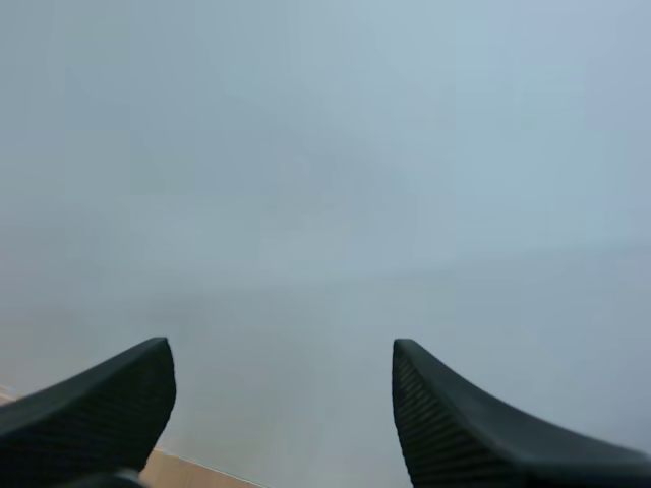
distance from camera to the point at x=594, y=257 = 22 centimeters.
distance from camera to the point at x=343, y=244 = 24 centimeters.
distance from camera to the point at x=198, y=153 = 22 centimeters.
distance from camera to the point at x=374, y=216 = 22 centimeters.
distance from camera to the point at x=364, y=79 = 18 centimeters.
